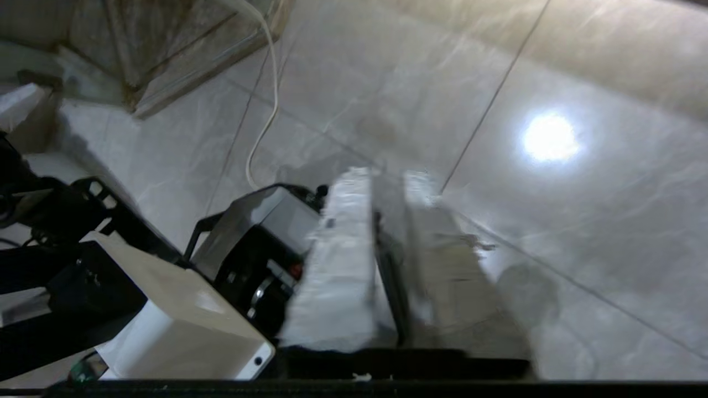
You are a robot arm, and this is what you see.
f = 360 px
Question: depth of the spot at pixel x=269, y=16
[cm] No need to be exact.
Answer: 88 centimeters.

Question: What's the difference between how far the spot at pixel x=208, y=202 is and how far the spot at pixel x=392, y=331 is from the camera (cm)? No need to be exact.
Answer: 48 centimeters.

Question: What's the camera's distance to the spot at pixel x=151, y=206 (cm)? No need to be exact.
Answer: 117 centimeters.

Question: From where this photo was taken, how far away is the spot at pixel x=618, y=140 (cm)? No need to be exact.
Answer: 62 centimeters.

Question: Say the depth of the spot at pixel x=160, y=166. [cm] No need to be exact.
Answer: 114 centimeters.

